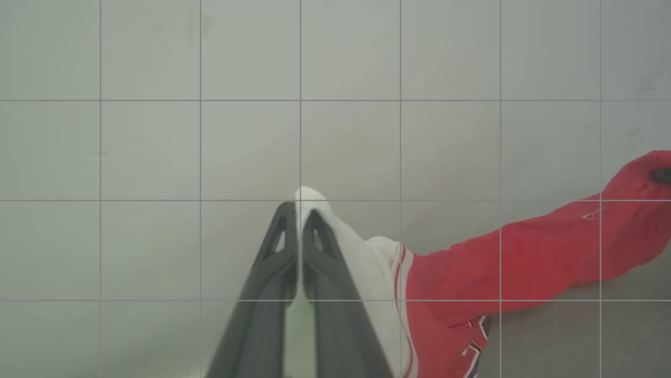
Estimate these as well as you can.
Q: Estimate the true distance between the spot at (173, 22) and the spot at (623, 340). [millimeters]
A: 469
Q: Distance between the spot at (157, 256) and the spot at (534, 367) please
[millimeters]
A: 386
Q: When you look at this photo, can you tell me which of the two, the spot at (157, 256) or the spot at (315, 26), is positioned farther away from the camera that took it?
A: spot at (157, 256)
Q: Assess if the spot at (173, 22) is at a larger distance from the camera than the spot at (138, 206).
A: No.
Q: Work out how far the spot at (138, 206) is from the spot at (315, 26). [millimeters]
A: 260
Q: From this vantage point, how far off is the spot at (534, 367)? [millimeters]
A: 252
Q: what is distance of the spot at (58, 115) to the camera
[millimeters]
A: 257
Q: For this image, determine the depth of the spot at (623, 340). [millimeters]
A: 269
